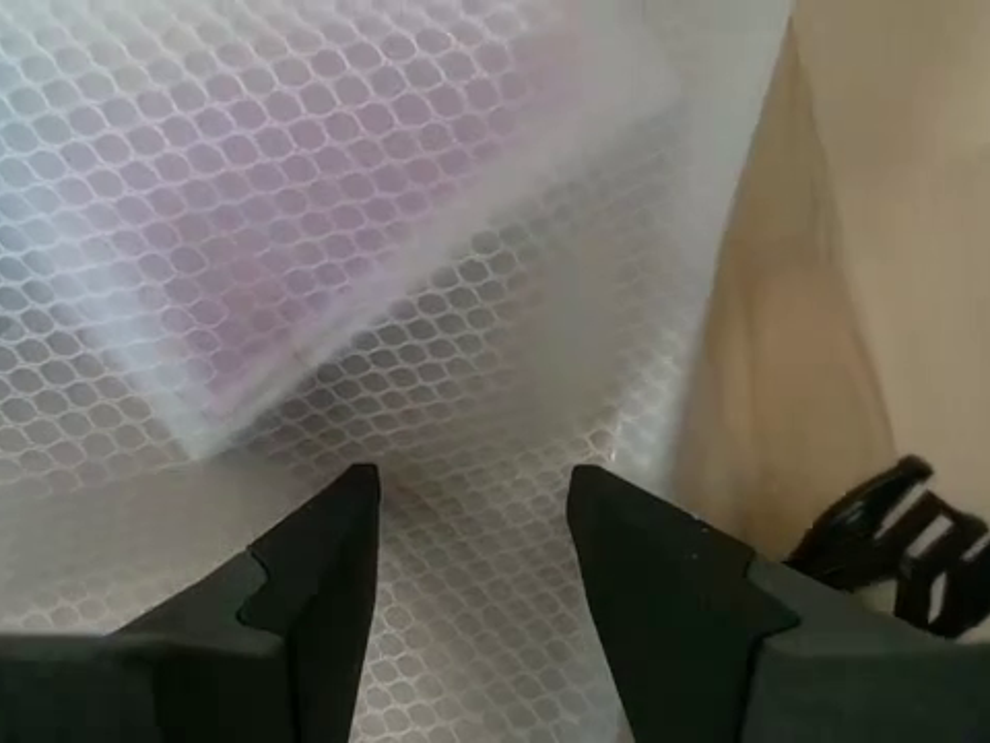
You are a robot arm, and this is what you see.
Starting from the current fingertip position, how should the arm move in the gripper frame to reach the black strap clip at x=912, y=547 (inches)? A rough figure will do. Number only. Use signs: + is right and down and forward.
(+3, +0, +0)
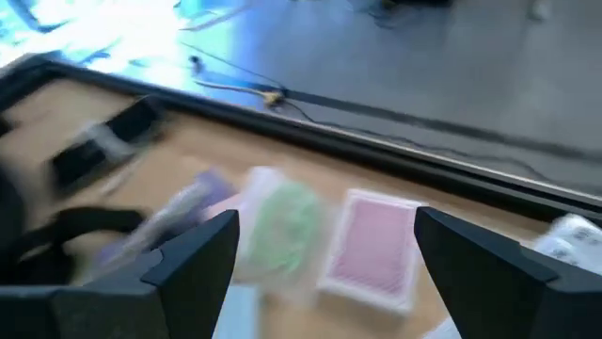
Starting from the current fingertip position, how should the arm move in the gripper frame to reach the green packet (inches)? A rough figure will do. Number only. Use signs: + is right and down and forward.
(-1, +4, +6)
